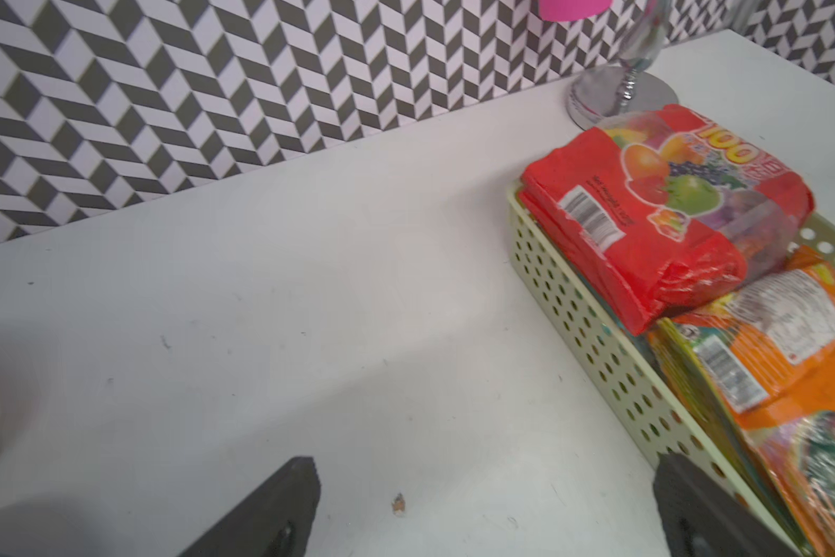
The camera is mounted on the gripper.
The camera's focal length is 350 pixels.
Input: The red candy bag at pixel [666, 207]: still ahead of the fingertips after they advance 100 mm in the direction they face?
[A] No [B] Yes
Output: B
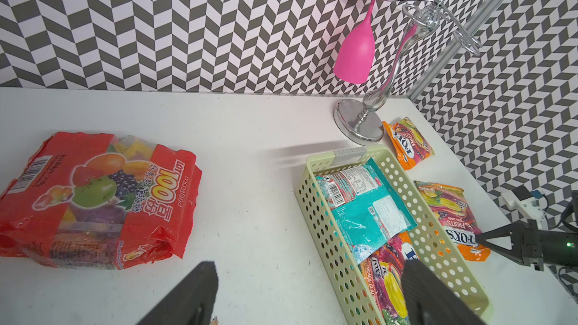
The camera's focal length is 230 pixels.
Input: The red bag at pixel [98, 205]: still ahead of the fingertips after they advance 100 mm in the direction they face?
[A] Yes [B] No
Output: A
